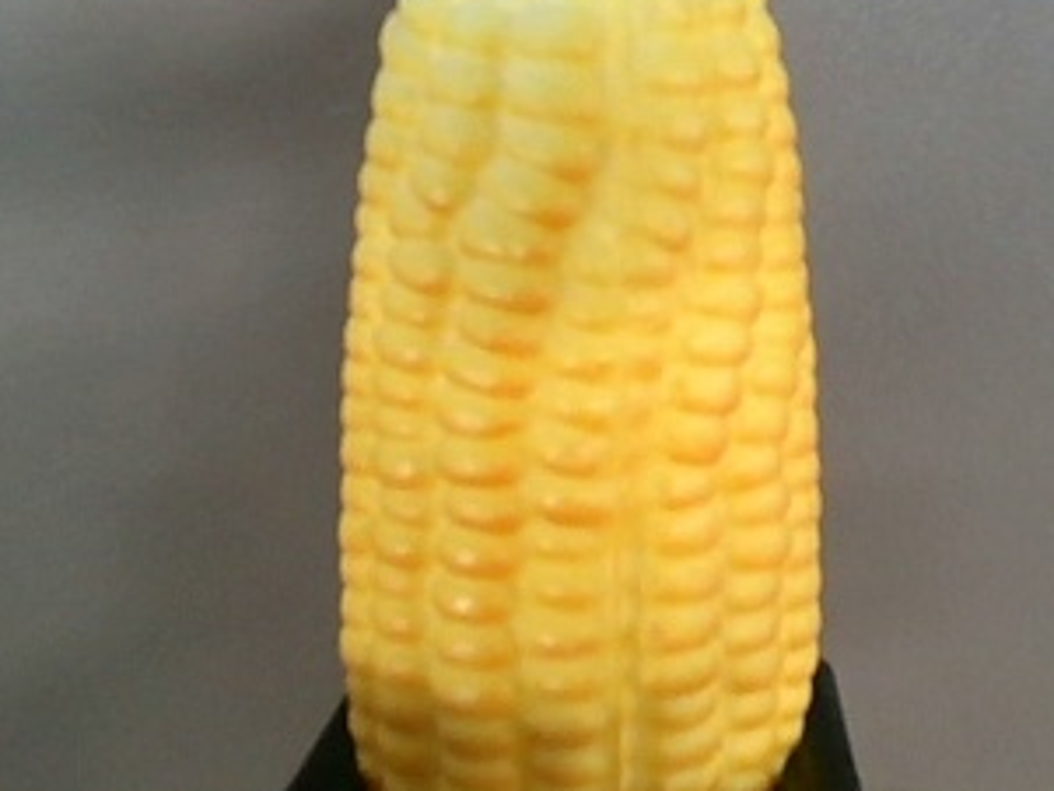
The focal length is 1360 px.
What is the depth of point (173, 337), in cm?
20.4
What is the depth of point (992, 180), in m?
0.202
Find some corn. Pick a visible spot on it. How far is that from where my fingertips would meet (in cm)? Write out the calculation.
Where the fingertips would meet: at (595, 726), depth ≈ 16.4 cm
Corn: at (579, 358), depth ≈ 11.1 cm
Ahead = object depth - fingertip depth = 11.1 - 16.4 = -5.3 cm
Right of the fingertips ≈ 0.2 cm
Down from the fingertips ≈ -4.9 cm
Straight-line distance = sqrt(ahead^2 + right^2 + down^2) = sqrt((-5.3)^2 + 0.2^2 + (-4.9)^2) = 7.2 cm
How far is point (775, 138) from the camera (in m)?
0.117
